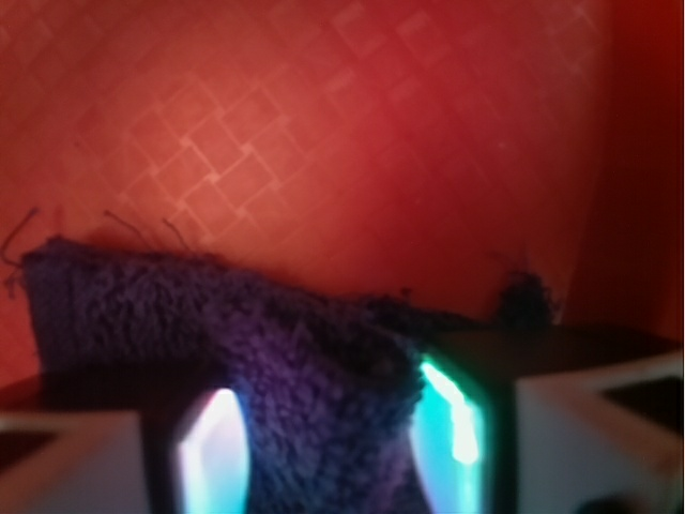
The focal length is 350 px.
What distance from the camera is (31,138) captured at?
0.060 meters

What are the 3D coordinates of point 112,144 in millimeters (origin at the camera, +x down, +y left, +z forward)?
(-21, 38, 60)

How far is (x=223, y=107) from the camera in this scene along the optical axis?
5.9 centimetres

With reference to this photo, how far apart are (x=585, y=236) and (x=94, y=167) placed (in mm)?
89

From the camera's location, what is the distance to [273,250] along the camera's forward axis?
63mm

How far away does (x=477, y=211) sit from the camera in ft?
0.200

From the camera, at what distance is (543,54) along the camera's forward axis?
56mm

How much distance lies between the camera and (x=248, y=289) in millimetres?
57

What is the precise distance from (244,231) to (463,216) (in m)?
0.039

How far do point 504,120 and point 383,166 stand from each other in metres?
0.022

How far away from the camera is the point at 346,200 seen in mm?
61

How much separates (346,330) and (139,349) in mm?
34

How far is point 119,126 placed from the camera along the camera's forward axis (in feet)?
0.196

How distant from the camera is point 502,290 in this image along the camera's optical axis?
61 millimetres

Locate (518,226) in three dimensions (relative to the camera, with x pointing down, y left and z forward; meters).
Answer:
(-0.006, -0.034, 0.061)

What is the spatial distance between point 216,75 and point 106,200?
3.0cm

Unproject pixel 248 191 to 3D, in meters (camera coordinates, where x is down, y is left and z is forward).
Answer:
(-0.012, 0.013, 0.061)
